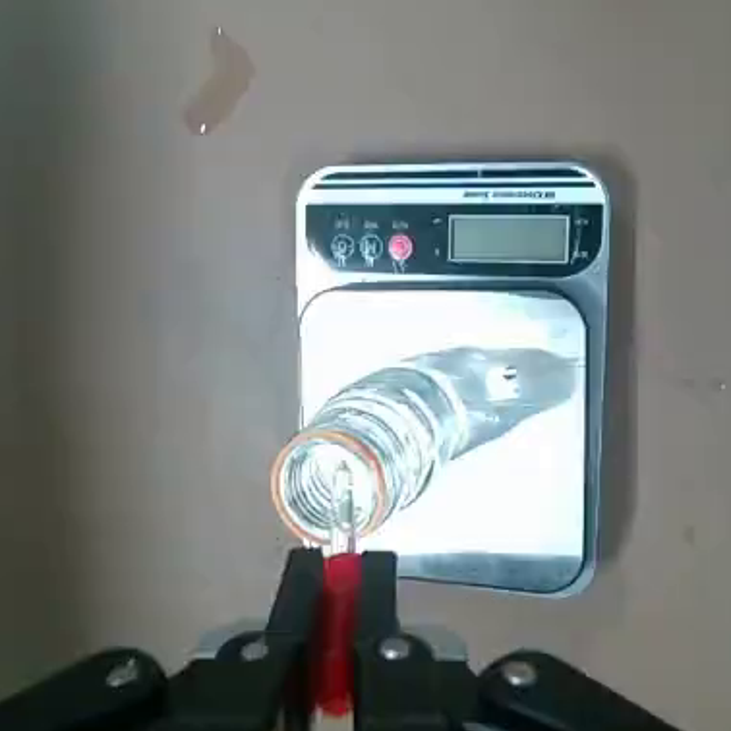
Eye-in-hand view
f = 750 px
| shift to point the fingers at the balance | Right 6.4 cm / up 7.2 cm |
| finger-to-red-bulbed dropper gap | 2.4 cm |
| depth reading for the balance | 34.2 cm |
